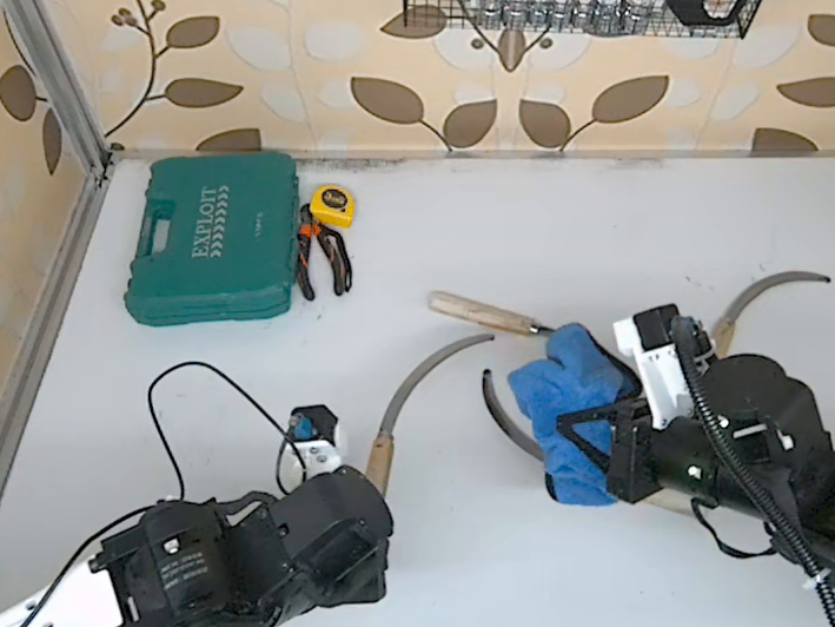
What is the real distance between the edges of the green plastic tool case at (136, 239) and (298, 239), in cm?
21.2
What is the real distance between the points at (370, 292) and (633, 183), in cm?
40.7
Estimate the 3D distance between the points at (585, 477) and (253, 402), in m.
0.28
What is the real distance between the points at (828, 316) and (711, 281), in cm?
14.4
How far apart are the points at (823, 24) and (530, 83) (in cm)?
37.7
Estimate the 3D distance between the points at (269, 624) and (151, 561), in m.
0.08
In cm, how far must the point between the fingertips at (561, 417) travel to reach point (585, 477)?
5.5
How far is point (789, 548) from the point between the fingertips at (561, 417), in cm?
23.8
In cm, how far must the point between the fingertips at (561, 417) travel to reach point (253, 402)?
26.5
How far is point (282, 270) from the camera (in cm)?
105.6
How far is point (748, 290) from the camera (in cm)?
108.6
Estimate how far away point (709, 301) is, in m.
1.08
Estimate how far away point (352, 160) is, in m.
1.23
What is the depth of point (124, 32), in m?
1.11
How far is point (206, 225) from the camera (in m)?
1.08
